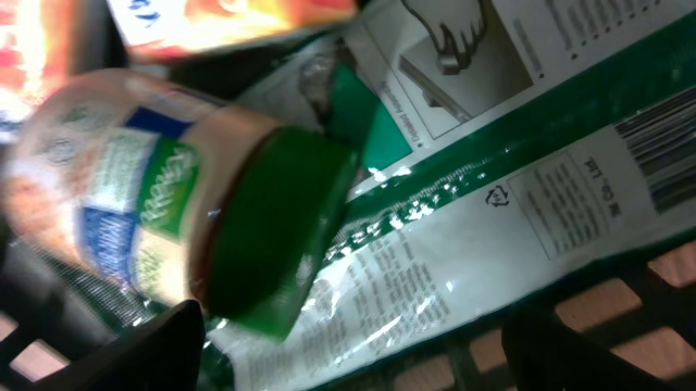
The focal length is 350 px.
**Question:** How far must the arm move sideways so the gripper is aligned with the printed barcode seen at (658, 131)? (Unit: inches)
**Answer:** right: 4

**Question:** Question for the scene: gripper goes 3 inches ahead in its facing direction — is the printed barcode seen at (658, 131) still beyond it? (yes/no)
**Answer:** No

